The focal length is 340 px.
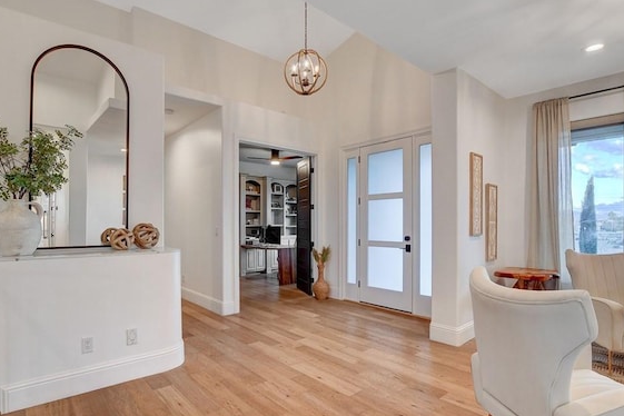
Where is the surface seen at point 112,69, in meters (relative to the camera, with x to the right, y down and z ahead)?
(-1.79, -1.24, 3.00)

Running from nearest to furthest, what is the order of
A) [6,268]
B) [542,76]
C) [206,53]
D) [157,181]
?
[6,268]
[157,181]
[542,76]
[206,53]

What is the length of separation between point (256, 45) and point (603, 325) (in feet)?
17.2

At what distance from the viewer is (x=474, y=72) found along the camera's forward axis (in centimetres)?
375

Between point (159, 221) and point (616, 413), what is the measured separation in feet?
10.8

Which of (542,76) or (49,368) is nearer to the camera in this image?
(49,368)

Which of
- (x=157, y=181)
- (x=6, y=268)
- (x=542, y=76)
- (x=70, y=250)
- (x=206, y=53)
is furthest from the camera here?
(x=206, y=53)

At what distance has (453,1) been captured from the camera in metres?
2.50

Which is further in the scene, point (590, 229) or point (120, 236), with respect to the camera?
point (590, 229)

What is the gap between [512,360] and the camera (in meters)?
1.52

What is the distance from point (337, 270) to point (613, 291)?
10.9 ft

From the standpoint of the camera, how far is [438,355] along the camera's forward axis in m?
3.21

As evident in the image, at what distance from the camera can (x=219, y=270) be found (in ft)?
14.8

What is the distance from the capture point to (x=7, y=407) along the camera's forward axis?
2068mm

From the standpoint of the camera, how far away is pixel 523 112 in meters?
4.46

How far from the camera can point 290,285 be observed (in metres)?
6.83

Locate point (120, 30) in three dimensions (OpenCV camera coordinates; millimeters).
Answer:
(-2294, -2118, 4017)

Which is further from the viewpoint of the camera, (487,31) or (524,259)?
(524,259)

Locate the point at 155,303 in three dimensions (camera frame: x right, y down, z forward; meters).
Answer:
(-1.31, 0.79, 2.74)

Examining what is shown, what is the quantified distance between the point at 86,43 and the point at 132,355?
2.66 meters

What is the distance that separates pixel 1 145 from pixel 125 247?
3.62ft

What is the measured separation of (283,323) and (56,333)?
2.46m

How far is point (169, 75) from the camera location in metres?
4.28
